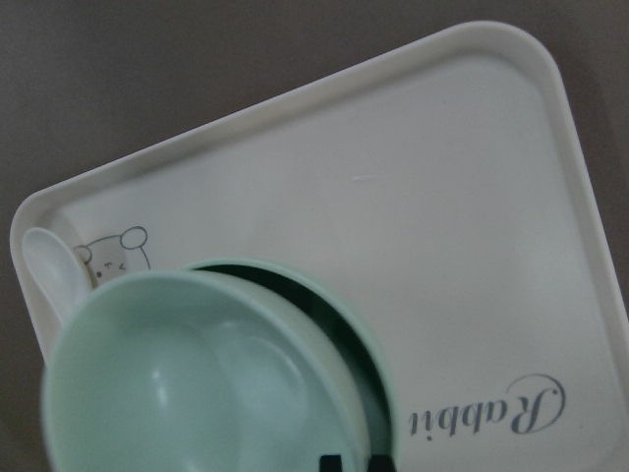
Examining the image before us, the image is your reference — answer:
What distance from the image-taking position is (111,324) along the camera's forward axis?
193 millimetres

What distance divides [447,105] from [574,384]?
0.450 feet

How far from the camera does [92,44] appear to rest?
255 millimetres

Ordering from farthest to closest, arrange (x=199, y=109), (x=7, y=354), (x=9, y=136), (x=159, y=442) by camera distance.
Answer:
1. (x=7, y=354)
2. (x=9, y=136)
3. (x=199, y=109)
4. (x=159, y=442)

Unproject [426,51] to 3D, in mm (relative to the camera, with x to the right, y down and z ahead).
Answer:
(49, -81, 201)

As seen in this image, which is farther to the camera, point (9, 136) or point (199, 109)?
point (9, 136)

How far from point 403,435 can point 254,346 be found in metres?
0.090

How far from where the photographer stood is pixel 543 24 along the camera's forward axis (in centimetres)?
19.2

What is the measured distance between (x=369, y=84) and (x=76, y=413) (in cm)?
19.4

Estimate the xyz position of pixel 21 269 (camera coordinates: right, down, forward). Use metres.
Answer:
(-0.178, 0.021, 0.274)

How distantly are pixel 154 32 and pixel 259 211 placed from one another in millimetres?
112

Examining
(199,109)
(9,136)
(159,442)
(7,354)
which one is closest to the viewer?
(159,442)

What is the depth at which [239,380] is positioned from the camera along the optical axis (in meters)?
0.206

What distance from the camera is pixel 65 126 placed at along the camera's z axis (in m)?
0.267

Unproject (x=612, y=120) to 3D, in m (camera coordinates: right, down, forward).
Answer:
(0.124, -0.048, 0.189)

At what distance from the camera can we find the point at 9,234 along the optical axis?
0.949 feet

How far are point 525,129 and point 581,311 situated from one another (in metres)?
0.083

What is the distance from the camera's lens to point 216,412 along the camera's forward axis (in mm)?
204

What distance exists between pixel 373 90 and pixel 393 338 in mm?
120

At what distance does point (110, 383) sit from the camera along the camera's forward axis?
0.197 meters

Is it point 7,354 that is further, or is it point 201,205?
point 7,354

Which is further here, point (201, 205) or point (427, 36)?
point (201, 205)

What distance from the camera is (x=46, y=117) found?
10.63 inches
